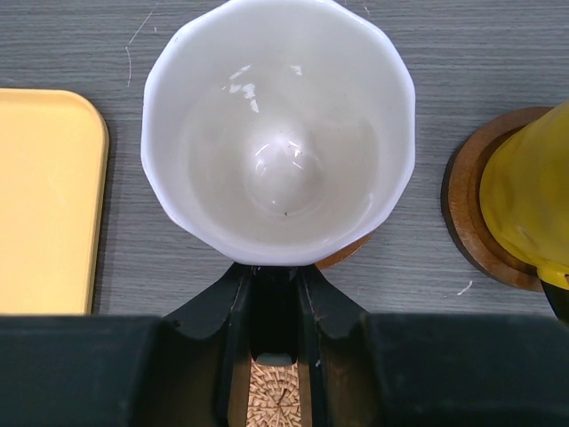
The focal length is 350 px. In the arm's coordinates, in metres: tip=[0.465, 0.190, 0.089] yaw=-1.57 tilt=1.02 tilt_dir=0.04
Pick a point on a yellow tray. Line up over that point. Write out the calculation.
Yellow tray: pixel (54, 138)
Going straight down, the gripper lands at: (274, 259)
Gap right in the image ≈ -0.155 m
Gap up in the image ≈ 0.084 m
Image right, in the arm's axes = (cos(yaw), sin(yaw)) = (cos(-1.57), sin(-1.57)) = (0.001, -1.000)
Image up, in the arm's axes = (-sin(yaw), cos(yaw)) = (1.000, 0.001)
Move = gap right × image right + gap up × image up = -0.155 × (0.001, -1.000) + 0.084 × (1.000, 0.001) = (0.084, 0.155) m
Target = tip + move = (0.465, 0.190) + (0.084, 0.155) = (0.549, 0.345) m
Distance to move = √(0.084² + 0.155²) = 0.176 m
Already lined up (within 0.02 m)? 0.176 ≥ 0.02, so no
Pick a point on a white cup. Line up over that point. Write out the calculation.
White cup: pixel (277, 149)
Going straight down, the gripper lands at: (274, 259)
Gap right in the image ≈ 0.003 m
Gap up in the image ≈ 0.043 m
Image right, in the arm's axes = (cos(yaw), sin(yaw)) = (cos(-1.57), sin(-1.57)) = (0.001, -1.000)
Image up, in the arm's axes = (-sin(yaw), cos(yaw)) = (1.000, 0.001)
Move = gap right × image right + gap up × image up = 0.003 × (0.001, -1.000) + 0.043 × (1.000, 0.001) = (0.043, -0.003) m
Target = tip + move = (0.465, 0.190) + (0.043, -0.003) = (0.508, 0.187) m
Distance to move = √(0.043² + (-0.003)²) = 0.043 m
Already lined up (within 0.02 m)? 0.043 ≥ 0.02, so no
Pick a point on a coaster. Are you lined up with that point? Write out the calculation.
Coaster: pixel (467, 227)
Going straight down, the gripper lands at: (274, 259)
Gap right in the image ≈ 0.107 m
Gap up in the image ≈ 0.020 m
Image right, in the arm's axes = (cos(yaw), sin(yaw)) = (cos(-1.57), sin(-1.57)) = (0.001, -1.000)
Image up, in the arm's axes = (-sin(yaw), cos(yaw)) = (1.000, 0.001)
Move = gap right × image right + gap up × image up = 0.107 × (0.001, -1.000) + 0.020 × (1.000, 0.001) = (0.020, -0.107) m
Target = tip + move = (0.465, 0.190) + (0.020, -0.107) = (0.485, 0.083) m
Distance to move = √(0.020² + (-0.107)²) = 0.109 m
Lined up (within 0.02 m)? 0.109 ≥ 0.02, so no
